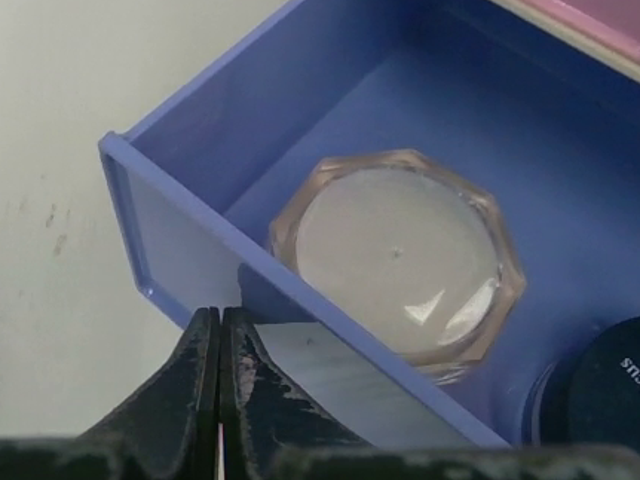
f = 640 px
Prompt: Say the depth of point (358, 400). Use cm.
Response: 13.5 centimetres

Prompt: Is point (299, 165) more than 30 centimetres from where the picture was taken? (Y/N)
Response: N

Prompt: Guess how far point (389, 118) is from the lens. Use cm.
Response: 24.7 centimetres

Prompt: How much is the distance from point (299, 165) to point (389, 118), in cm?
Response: 4.3 centimetres

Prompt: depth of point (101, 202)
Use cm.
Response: 29.1 centimetres

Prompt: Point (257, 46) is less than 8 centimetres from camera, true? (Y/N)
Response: N

